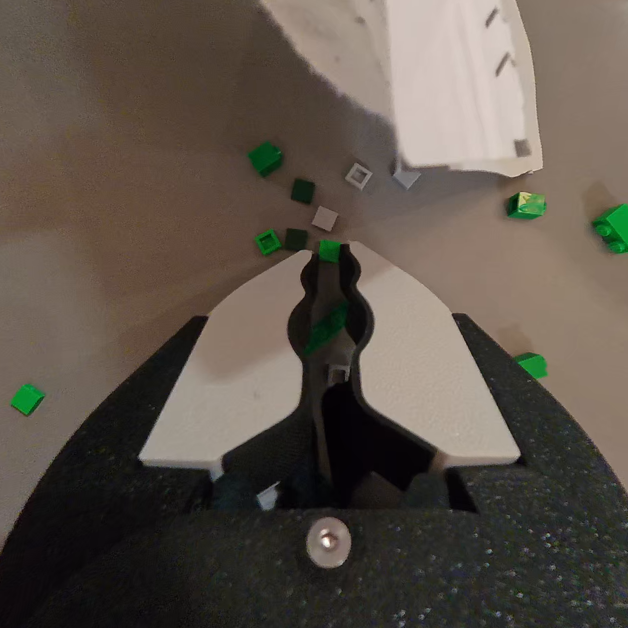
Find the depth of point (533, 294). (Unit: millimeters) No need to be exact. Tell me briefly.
Measured from the camera, point (533, 294) is 143 millimetres away.
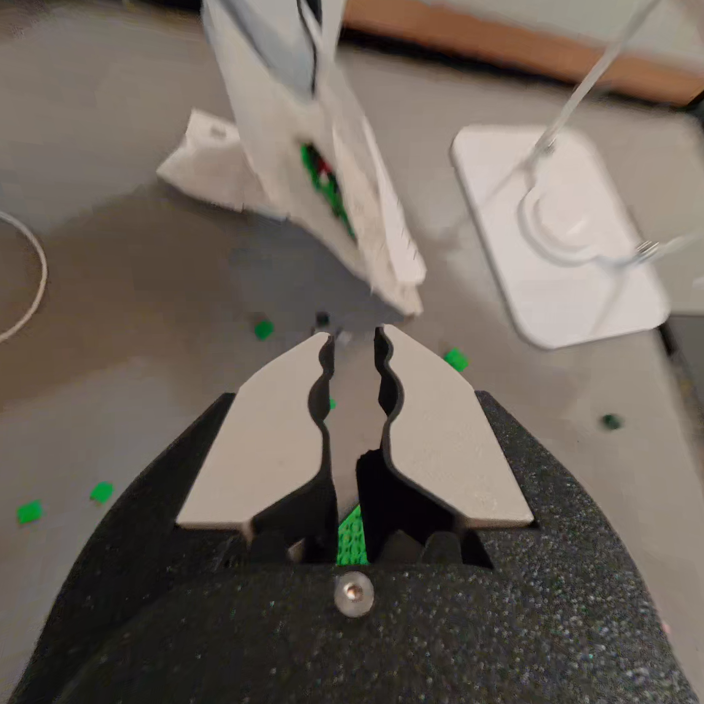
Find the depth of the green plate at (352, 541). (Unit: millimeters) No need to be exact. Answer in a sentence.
Measured from the camera, the green plate at (352, 541) is 195 millimetres away.
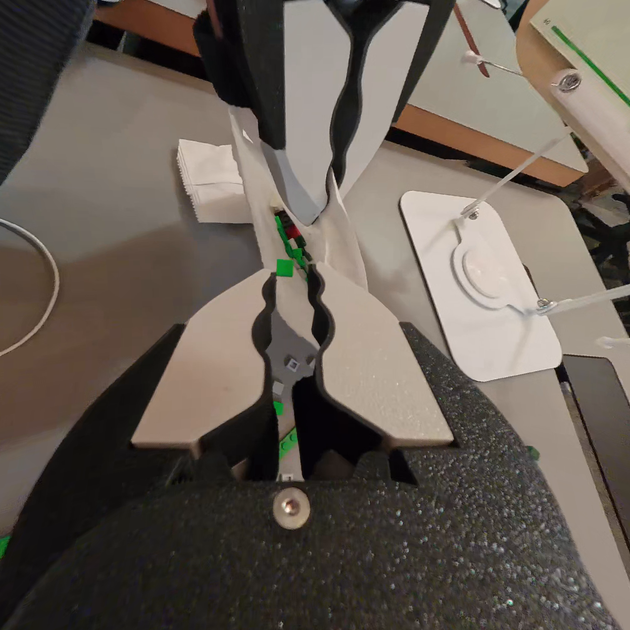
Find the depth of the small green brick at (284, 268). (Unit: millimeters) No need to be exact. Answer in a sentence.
Measured from the camera, the small green brick at (284, 268) is 140 millimetres away.
